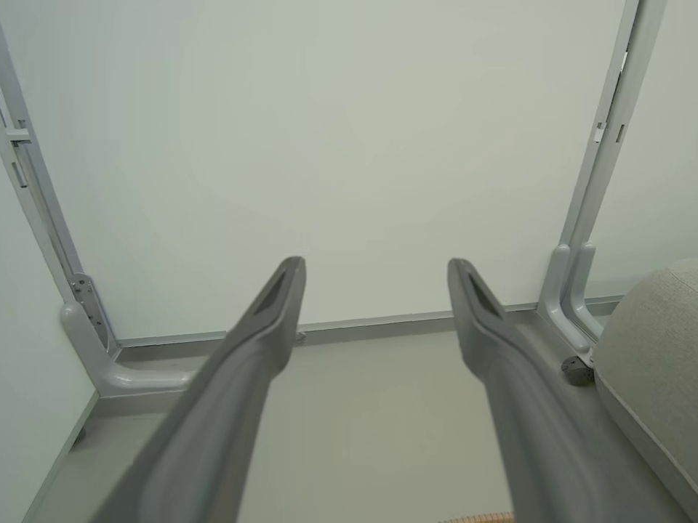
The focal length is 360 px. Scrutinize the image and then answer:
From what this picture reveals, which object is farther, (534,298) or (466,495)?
(534,298)

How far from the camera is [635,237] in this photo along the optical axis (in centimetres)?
75.8

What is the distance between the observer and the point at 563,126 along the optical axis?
61.6 cm

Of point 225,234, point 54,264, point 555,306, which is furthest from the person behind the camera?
point 555,306

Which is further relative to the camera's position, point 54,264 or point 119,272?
point 119,272

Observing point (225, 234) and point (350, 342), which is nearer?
point (225, 234)

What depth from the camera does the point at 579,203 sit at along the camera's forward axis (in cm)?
70.4

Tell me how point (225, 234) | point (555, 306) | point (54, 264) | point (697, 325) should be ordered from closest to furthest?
point (697, 325) → point (54, 264) → point (225, 234) → point (555, 306)

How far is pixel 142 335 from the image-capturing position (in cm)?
70.9

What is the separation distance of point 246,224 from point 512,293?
58.9cm

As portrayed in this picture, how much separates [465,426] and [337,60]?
0.639 meters

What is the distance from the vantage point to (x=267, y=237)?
2.111ft

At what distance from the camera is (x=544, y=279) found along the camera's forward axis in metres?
0.784

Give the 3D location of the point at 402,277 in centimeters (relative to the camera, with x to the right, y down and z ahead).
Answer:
(11.1, 3.4, 73.1)

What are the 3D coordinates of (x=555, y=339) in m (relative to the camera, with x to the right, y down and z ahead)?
(0.464, 0.176, 0.779)

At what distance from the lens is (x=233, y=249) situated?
64.6 cm

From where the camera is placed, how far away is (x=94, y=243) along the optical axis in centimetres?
60.2

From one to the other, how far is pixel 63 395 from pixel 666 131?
112.7cm

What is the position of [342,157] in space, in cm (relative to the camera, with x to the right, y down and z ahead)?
(-0.9, -17.4, 59.1)

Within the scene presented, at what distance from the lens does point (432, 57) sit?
0.534 meters

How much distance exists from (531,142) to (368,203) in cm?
31.5

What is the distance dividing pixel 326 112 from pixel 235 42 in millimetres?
157

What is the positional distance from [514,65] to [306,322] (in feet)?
1.979
